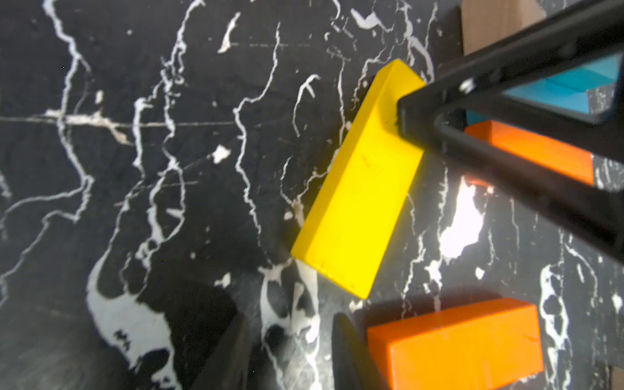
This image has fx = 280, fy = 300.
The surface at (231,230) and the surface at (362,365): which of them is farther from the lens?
the surface at (231,230)
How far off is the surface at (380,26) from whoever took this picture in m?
approximately 0.135m
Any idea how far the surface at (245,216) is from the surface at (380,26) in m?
approximately 0.110m
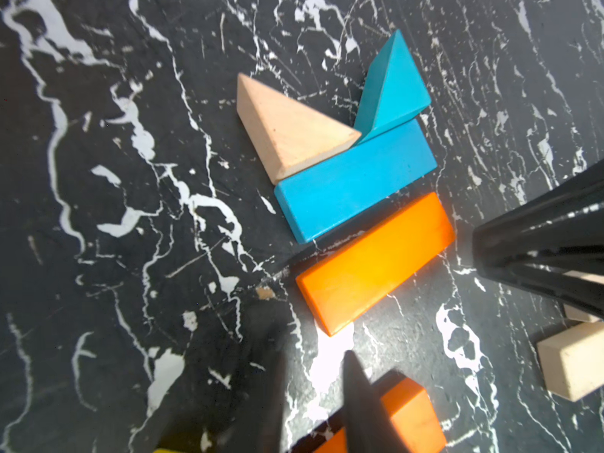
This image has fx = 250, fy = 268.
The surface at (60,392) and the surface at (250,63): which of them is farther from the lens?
the surface at (250,63)
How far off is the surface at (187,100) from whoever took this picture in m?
approximately 0.125m
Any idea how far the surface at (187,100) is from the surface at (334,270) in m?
approximately 0.103m
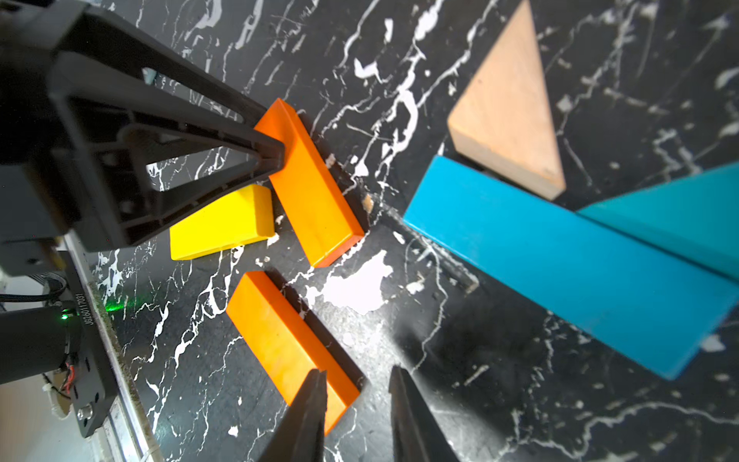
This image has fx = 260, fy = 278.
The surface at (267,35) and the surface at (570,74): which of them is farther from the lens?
the surface at (267,35)
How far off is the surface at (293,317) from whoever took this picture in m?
approximately 0.144m
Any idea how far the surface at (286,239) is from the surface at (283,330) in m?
approximately 0.049m
